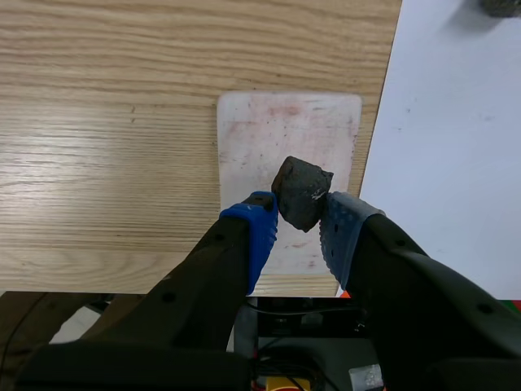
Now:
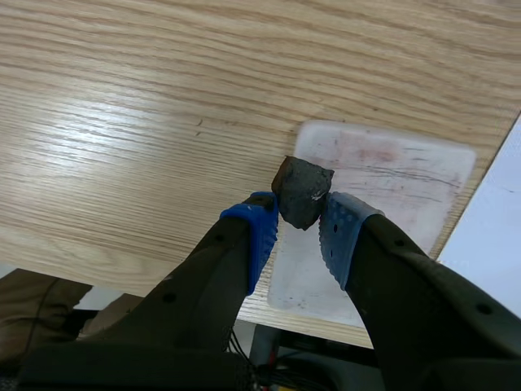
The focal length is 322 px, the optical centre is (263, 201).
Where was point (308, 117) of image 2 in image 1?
[224, 91]
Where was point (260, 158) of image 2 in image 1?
[192, 134]
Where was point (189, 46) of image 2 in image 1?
[110, 42]
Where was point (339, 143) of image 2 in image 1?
[252, 106]
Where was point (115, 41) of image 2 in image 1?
[41, 45]
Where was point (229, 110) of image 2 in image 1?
[156, 94]
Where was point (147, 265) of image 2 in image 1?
[108, 258]
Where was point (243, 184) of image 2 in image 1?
[181, 160]
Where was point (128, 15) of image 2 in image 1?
[49, 19]
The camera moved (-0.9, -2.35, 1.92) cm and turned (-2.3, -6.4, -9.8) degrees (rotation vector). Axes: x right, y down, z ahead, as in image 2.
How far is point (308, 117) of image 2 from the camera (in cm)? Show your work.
In image 1: (224, 91)
Lens distortion: small
With the camera's turn undone = (224, 91) rotated by (2.3, 6.4, 9.8) degrees = (280, 75)
Parallax in y = 75 − 117 = -42 px
Pixels from centre = 75 − 201 = -126 px
Depth = (focal length × move down − pixels from centre × move ahead) ÷ parallax = (322 × (-2.35) − (-126) × 1.92) ÷ (-42) = (-756.7 − (-241.92)) ÷ (-42) = -514.78 ÷ (-42) = 12.3 cm
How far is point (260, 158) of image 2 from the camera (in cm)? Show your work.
In image 1: (192, 134)
Lens distortion: small
With the camera's turn undone = (192, 134) rotated by (2.3, 6.4, 9.8) degrees = (242, 114)
Parallax in y = 114 − 158 = -44 px
Pixels from centre = 114 − 201 = -87 px
Depth = (focal length × move down − pixels from centre × move ahead) ÷ parallax = (322 × (-2.35) − (-87) × 1.92) ÷ (-44) = (-756.7 − (-167.04)) ÷ (-44) = -589.66 ÷ (-44) = 13.4 cm
